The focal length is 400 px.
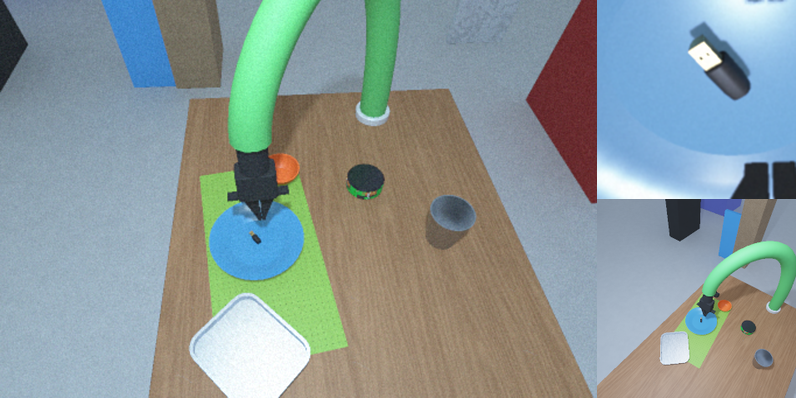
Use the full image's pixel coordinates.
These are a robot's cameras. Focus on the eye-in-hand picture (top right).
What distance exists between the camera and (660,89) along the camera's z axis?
0.192m

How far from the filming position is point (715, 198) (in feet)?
0.740

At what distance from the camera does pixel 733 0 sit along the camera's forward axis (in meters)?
0.158

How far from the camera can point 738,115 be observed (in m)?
0.199
